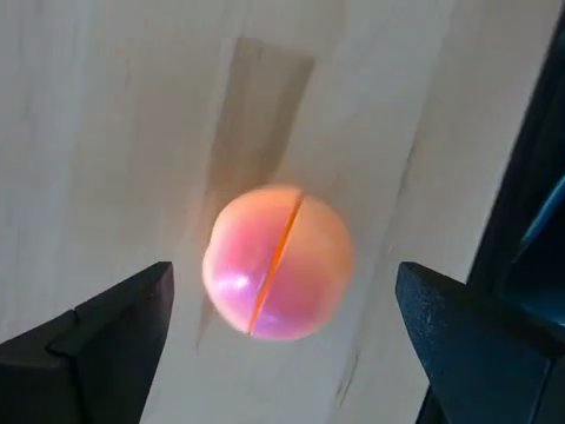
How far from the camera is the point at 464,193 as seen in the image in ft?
0.581

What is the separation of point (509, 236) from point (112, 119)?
7.20 inches

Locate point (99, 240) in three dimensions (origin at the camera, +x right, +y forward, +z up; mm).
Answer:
(-70, 141, -11)

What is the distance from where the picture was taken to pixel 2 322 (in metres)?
0.138

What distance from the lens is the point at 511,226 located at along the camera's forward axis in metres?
0.186

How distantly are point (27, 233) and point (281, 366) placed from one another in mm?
119

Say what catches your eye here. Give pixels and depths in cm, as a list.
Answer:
- pink-orange peach (278, 262): 11.9 cm

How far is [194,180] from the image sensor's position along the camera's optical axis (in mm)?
145

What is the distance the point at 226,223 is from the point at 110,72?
0.221 ft

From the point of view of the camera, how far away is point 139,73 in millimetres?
133

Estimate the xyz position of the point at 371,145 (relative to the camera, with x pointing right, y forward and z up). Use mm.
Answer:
(36, 161, 28)

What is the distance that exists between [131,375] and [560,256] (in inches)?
8.12

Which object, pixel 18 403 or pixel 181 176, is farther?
pixel 181 176

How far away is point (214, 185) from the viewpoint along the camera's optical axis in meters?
0.148

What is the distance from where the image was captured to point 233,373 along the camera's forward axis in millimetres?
168

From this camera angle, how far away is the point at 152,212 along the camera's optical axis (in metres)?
0.144

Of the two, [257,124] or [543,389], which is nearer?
[543,389]

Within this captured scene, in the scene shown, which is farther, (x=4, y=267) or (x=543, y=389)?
(x=4, y=267)
